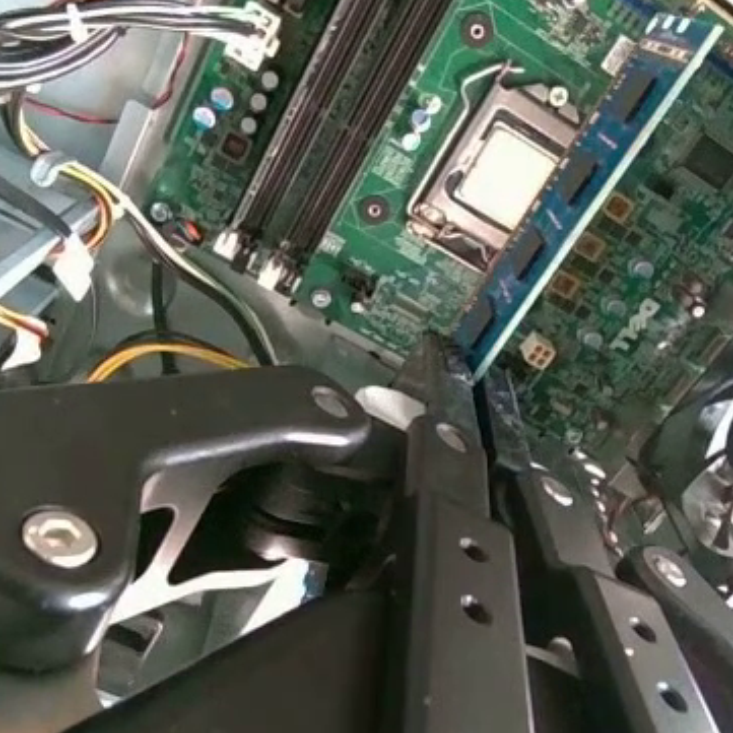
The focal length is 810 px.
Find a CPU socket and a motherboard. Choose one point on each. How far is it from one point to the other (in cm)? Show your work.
CPU socket: pixel (498, 163), depth: about 30.7 cm
Motherboard: pixel (514, 122), depth: about 29.9 cm
Difference in the image plane: about 1.4 cm
Depth difference = 30.7 - 29.9 = 0.8 cm
Total distance = sqrt(difference in the image plane^2 + depth difference^2) = sqrt(1.4^2 + 0.8^2) = 1.6 cm
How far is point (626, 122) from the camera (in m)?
0.148
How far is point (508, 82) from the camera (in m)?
0.297
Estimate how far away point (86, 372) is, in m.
0.361
